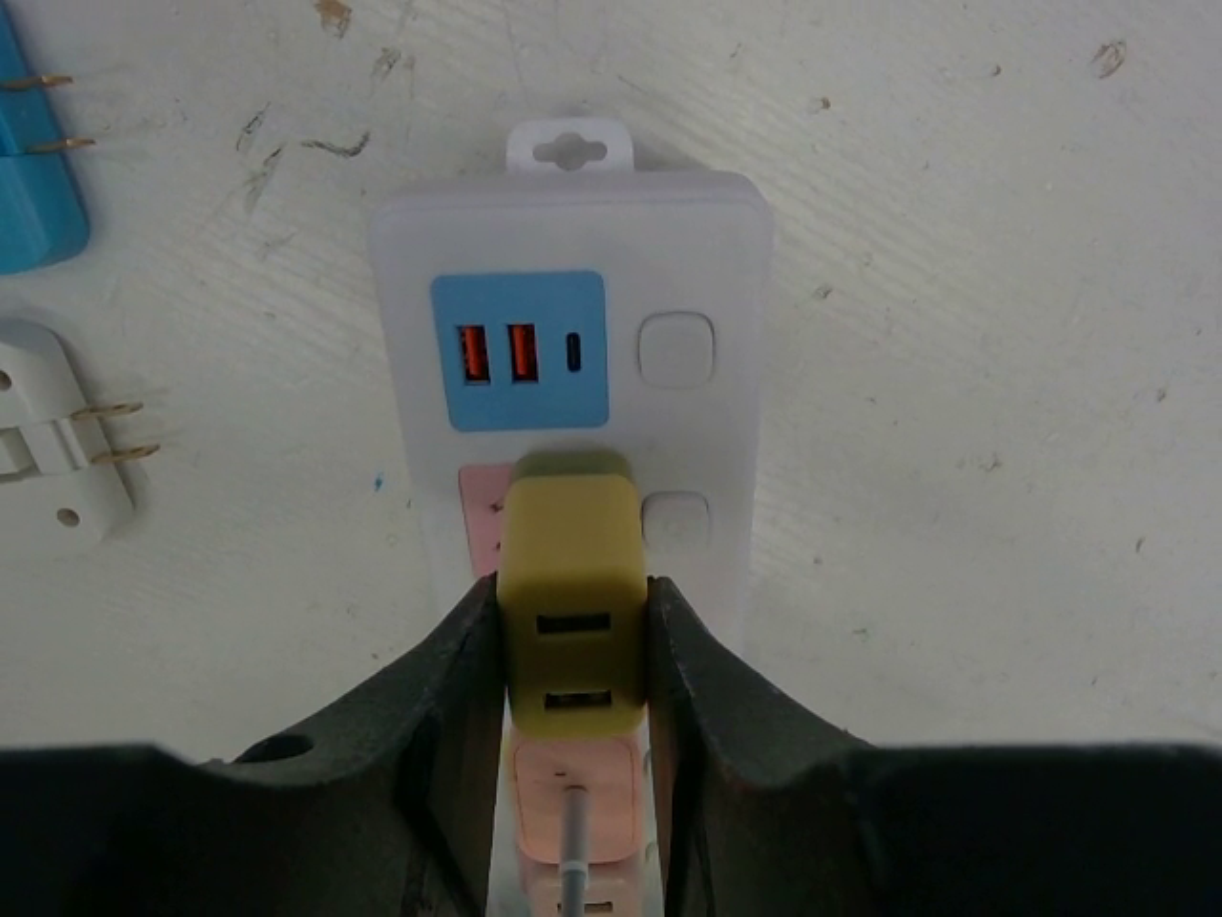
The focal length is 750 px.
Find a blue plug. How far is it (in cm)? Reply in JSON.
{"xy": [44, 228], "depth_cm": 17.3}
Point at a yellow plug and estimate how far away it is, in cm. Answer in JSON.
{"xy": [569, 581], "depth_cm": 12.9}
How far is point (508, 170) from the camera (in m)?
0.166
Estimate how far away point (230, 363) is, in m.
0.201
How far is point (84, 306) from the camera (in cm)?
19.4
